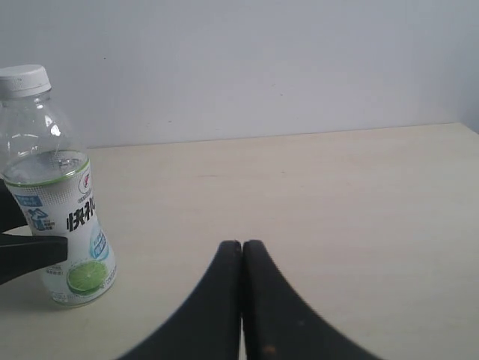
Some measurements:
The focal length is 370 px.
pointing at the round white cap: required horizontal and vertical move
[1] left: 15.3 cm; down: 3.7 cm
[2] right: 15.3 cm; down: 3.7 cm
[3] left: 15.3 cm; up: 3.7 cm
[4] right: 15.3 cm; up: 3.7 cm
[3] left: 15.3 cm; up: 3.7 cm
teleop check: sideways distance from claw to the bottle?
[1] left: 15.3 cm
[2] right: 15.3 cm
[1] left: 15.3 cm
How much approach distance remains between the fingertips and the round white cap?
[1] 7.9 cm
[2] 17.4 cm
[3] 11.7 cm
[2] 17.4 cm
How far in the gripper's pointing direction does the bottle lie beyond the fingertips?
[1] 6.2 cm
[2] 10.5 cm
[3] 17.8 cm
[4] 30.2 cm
[3] 17.8 cm
